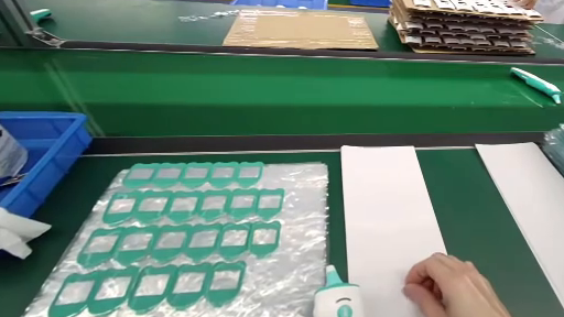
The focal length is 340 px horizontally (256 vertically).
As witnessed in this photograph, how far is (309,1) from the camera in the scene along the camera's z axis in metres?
1.63

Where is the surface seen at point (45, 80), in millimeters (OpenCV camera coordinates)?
(-523, -246, 927)

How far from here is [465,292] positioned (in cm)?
33.5

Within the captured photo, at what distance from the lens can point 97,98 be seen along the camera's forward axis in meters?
0.95

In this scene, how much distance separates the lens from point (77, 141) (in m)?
0.55

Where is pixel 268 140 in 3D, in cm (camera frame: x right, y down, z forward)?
(-2.1, -3.5, 55.2)

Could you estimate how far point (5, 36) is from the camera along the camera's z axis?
2.575 ft

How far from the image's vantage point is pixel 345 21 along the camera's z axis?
2.931ft

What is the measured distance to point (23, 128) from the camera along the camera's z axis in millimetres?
566

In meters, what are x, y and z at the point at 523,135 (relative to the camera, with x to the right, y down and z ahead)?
(0.387, -0.031, 0.509)

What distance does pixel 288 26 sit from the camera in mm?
861

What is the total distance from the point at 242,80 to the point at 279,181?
0.38 m

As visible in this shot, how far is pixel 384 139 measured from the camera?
0.54 meters
